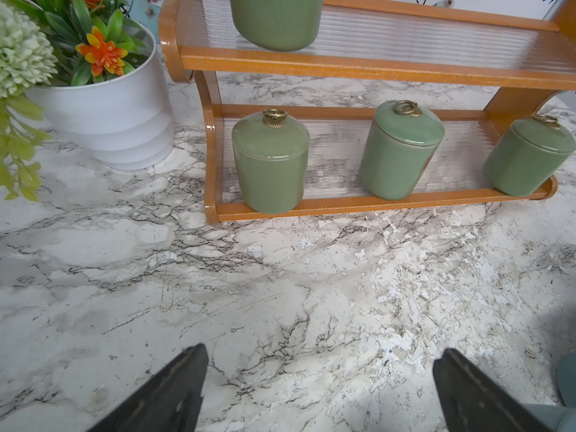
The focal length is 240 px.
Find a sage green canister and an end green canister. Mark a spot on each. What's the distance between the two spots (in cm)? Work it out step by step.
Sage green canister: at (408, 130), depth: about 25.2 cm
End green canister: at (270, 137), depth: about 22.1 cm
Offset in the image plane: about 13.7 cm
Depth offset = 25.2 - 22.1 = 3.1 cm
Straight-line distance = sqrt(offset in the image plane^2 + depth offset^2) = sqrt(13.7^2 + 3.1^2) = 14.0 cm
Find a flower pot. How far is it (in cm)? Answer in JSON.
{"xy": [113, 116], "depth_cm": 23.4}
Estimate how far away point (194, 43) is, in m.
0.182
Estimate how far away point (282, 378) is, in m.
0.220
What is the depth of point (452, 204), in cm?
33.1
